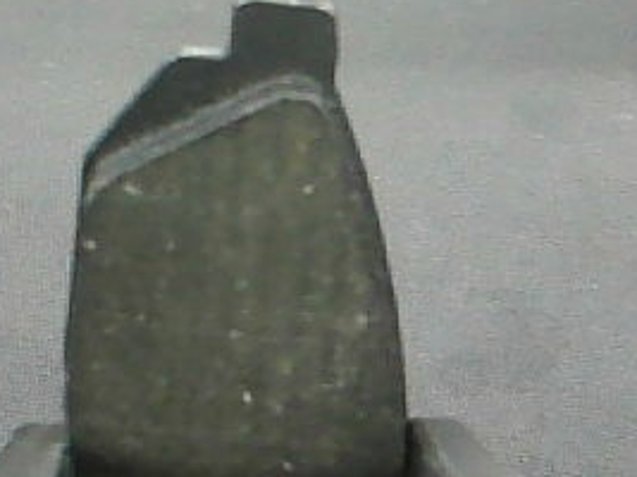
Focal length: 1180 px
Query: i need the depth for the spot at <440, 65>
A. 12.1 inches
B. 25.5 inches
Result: B. 25.5 inches
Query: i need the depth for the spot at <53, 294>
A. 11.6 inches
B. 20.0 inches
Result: B. 20.0 inches
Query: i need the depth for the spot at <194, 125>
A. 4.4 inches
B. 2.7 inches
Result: A. 4.4 inches
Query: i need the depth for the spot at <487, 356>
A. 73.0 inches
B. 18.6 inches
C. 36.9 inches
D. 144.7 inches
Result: B. 18.6 inches
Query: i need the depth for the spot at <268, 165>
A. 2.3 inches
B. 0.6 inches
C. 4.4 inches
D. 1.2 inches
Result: C. 4.4 inches
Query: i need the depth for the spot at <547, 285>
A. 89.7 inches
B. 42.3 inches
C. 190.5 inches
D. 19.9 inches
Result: D. 19.9 inches
